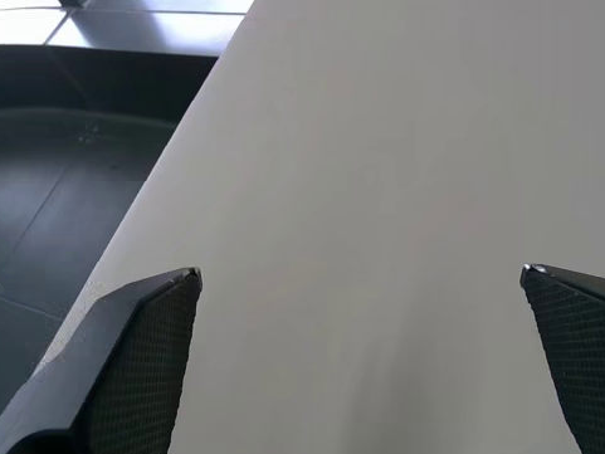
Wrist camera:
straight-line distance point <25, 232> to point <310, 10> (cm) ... 114
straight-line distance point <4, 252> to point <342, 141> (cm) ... 121
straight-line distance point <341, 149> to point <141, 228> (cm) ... 10
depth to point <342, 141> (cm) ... 23
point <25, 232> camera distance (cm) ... 121
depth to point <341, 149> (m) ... 0.23
